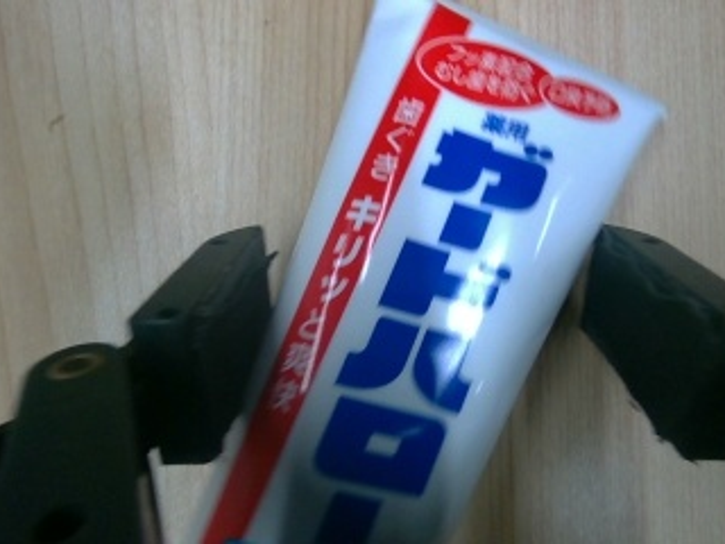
camera distance the point at 207,182 minus the white toothpaste tube at 449,295	2.1 centimetres
d(the white toothpaste tube at 449,295, the point at 130,250)	7.1 centimetres
the point at 259,125 z-depth	10.9 centimetres
depth at the point at 55,139	11.3 centimetres
far object the point at 130,250 vs the point at 567,128	the point at 130,250
